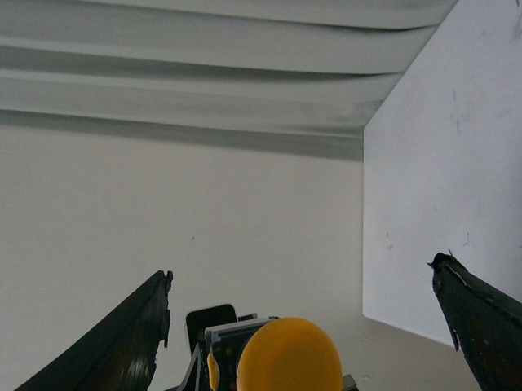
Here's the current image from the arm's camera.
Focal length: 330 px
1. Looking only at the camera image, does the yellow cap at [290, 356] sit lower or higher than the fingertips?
lower
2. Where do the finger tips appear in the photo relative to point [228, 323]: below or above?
above
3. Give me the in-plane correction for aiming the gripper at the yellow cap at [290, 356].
right by 0.001 m and down by 0.018 m
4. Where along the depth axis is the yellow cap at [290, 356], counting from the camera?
0.096 m
